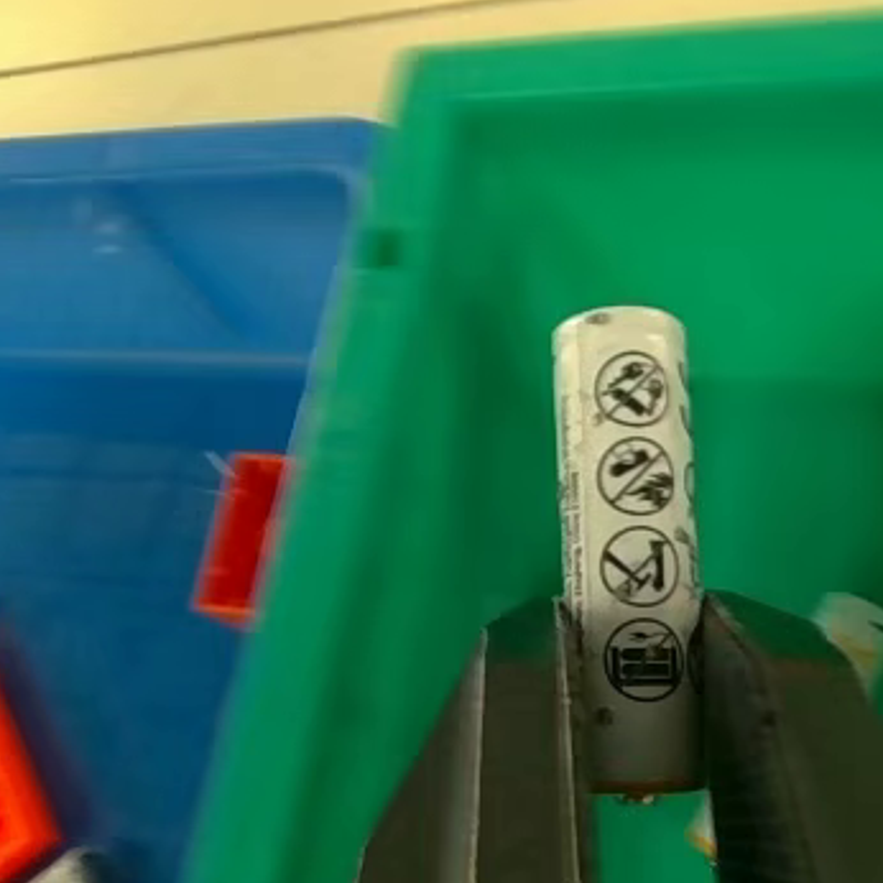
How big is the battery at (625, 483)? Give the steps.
Actual span ≈ 4.7 cm
Endpoints: (616, 307), (643, 793)
Apparent span = sqrt((643 - 616)^2 + (793 - 307)^2) = 487 px
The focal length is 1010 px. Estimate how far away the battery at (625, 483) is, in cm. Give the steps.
Distance from the camera = focal length * actual span / apparent span = 1010 * 4.7 / 487 = 9.7 cm
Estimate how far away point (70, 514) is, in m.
0.24
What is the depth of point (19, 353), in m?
0.26
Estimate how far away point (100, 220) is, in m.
0.20
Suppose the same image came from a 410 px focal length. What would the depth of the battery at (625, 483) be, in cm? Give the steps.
Distance from the camera = focal length * actual span / apparent span = 410 * 4.7 / 487 = 4.0 cm
